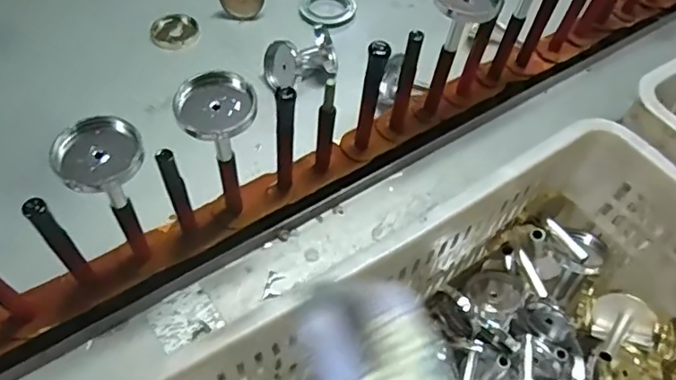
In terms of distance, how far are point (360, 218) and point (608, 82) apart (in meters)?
0.392

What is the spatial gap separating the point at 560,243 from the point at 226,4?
0.542 metres

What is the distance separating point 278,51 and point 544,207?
0.373 metres

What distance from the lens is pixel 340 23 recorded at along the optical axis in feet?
2.643

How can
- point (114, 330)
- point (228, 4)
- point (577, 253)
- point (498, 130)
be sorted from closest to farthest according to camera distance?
point (114, 330) → point (577, 253) → point (498, 130) → point (228, 4)

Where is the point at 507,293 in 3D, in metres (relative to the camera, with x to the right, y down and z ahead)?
(0.199, 0.122, 0.664)

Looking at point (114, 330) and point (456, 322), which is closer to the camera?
point (114, 330)

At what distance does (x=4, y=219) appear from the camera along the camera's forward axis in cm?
62.4

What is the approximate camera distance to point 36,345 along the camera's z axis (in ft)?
1.616

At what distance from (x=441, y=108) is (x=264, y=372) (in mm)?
371

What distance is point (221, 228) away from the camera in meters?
0.564

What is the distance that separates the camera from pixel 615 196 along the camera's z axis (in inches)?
22.99

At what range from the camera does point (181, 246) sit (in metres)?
0.552

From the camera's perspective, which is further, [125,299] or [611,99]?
[611,99]

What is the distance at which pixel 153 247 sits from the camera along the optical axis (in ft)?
1.783

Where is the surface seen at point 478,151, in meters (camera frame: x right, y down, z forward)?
(0.165, -0.045, 0.664)

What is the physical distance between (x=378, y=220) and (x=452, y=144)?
0.139 meters

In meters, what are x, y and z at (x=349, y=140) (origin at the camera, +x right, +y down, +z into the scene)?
(0.013, -0.058, 0.645)

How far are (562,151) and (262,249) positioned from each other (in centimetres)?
31.1

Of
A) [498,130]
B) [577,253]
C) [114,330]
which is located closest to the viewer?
[114,330]

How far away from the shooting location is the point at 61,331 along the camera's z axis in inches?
19.79

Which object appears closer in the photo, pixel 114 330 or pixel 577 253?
pixel 114 330

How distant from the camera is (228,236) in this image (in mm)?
565
